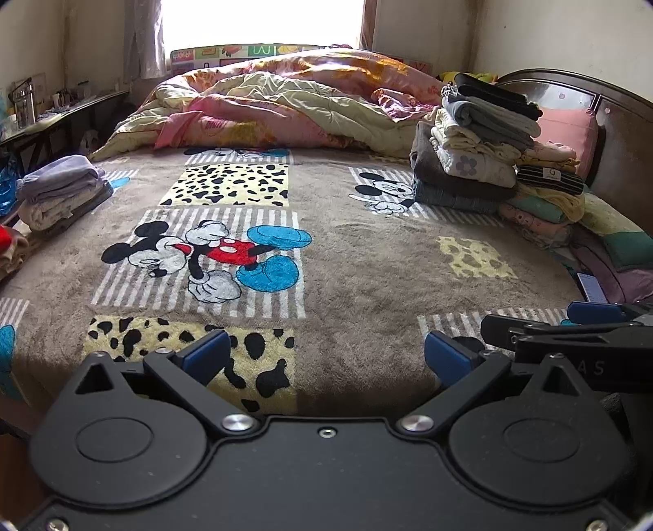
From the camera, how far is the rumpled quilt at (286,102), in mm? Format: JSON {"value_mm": 932}
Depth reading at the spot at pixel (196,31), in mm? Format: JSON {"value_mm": 1388}
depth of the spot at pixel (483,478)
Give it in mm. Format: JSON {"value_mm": 40}
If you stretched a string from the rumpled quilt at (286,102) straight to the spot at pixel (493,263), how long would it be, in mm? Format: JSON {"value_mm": 823}
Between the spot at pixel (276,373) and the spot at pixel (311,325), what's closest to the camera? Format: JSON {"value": "spot at pixel (276,373)"}
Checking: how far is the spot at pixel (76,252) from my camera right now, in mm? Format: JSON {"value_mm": 449}
